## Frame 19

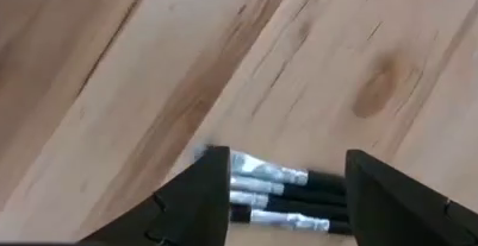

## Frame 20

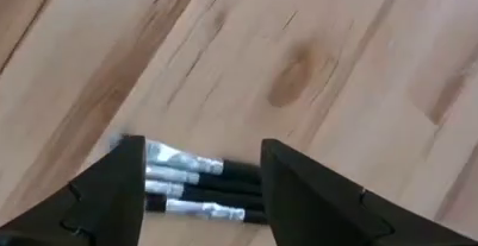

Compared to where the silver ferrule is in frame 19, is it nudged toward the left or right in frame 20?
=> left
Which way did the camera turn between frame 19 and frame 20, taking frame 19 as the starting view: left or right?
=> right
